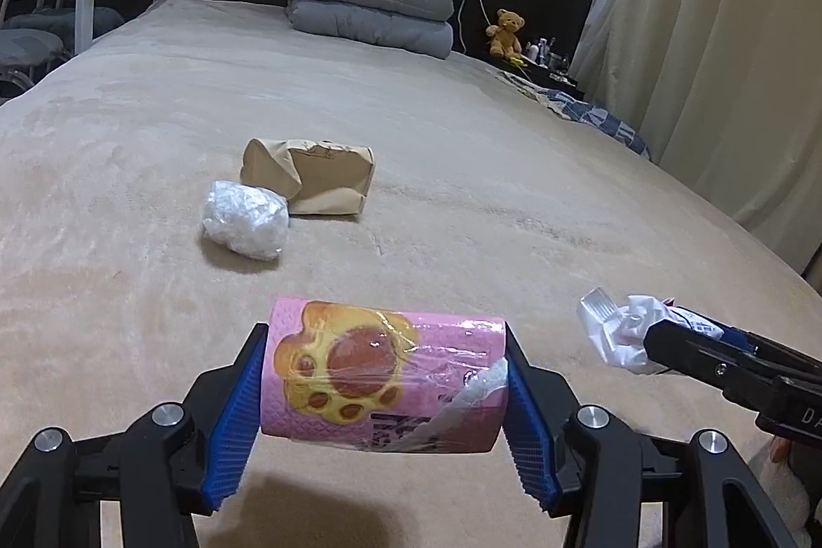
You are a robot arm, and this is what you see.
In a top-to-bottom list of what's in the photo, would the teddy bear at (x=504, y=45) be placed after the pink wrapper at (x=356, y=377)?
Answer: no
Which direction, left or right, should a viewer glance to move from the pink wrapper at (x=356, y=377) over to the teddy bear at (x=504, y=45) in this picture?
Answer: right
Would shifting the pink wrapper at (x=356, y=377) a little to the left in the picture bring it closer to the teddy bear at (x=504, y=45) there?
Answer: no
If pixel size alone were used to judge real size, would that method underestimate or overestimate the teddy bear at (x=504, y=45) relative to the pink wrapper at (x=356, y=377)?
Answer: underestimate
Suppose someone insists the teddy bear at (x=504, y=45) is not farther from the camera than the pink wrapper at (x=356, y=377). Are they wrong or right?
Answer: wrong
